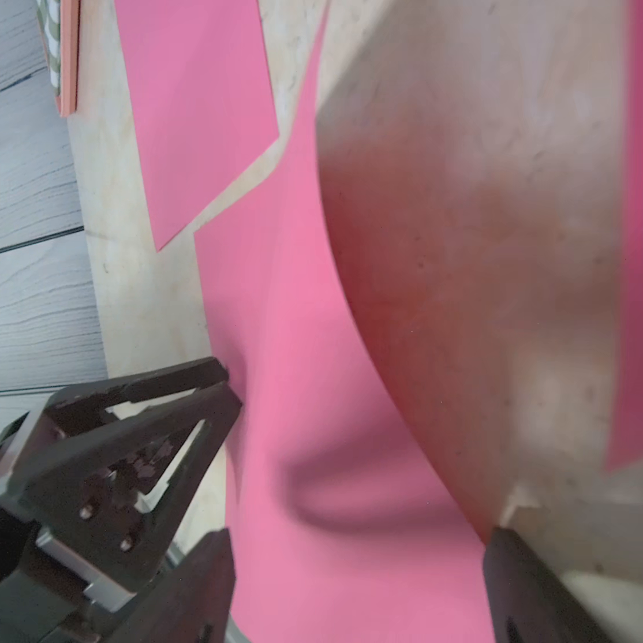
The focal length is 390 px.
Expressed in the hand's own frame, the displacement to the pink sheet located at (356, 548) is 0.1 in to the left, 1.6 in down and 1.0 in forward.
